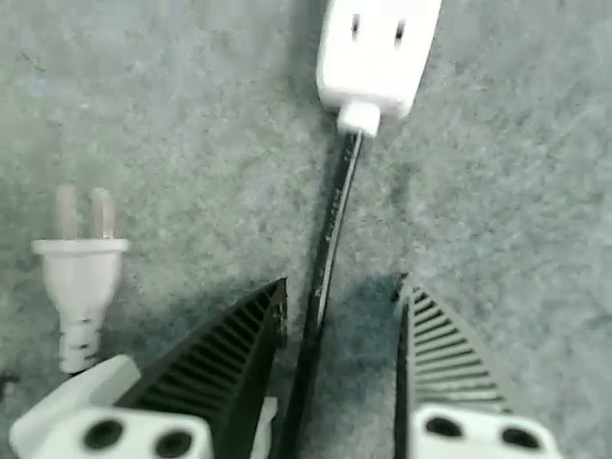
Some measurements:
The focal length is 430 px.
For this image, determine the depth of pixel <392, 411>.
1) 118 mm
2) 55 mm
1)
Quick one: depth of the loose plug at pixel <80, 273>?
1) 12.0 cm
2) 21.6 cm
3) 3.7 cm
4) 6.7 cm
1)
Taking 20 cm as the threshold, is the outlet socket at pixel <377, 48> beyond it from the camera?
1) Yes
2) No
2)
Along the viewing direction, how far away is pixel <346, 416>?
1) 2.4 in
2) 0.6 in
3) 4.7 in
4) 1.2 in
3)
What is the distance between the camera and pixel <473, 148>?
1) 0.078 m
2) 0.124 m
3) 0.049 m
2)
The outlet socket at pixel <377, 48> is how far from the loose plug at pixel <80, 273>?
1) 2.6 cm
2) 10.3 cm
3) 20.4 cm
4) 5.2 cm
2)
